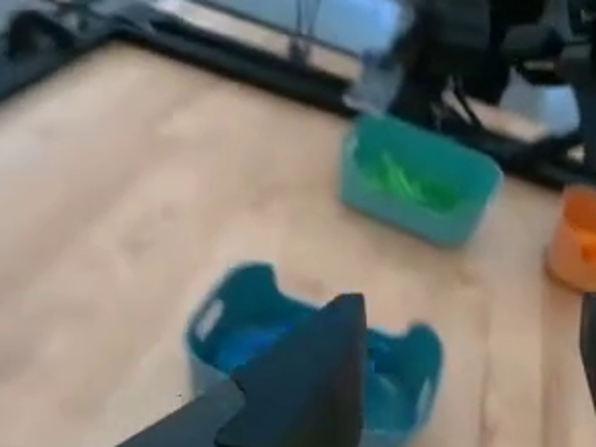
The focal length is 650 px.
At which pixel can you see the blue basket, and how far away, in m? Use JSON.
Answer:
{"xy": [236, 323], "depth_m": 0.461}

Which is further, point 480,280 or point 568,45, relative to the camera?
point 480,280

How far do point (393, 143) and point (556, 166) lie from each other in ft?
0.774

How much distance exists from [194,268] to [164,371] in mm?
103

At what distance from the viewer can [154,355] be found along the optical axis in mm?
461

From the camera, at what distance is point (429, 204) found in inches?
25.24

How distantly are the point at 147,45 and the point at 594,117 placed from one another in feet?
1.844

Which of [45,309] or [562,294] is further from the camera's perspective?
[562,294]

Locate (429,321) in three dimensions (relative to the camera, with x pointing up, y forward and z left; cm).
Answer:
(-8.1, 53.0, -11.0)

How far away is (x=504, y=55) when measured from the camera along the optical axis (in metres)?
0.459

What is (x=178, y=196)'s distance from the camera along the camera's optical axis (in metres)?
0.603

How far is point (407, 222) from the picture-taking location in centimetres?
60.9

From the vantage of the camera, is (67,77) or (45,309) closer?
(45,309)

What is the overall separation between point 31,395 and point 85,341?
1.95 inches

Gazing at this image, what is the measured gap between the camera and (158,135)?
0.675 meters

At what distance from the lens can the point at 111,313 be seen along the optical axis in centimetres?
48.5

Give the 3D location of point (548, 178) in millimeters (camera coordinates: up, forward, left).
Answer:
(54, 744, -300)

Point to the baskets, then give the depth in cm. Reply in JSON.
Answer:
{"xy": [403, 383], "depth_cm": 45.7}

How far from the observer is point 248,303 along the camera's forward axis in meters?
0.463
